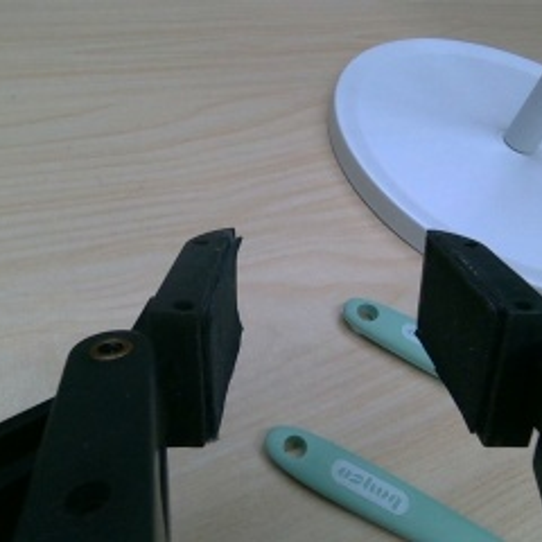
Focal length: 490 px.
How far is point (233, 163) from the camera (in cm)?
22.8
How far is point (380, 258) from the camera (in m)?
0.210
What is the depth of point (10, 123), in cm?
21.6
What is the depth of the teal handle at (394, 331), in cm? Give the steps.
Real span ≈ 1.4 cm
Edges: (386, 346), (404, 315)
Span in pixels = √((404 - 386)² + (346 - 315)²) = 36 px
Depth = focal length × real span / span in pixels = 490 × 1.4 / 36 = 19.1 cm
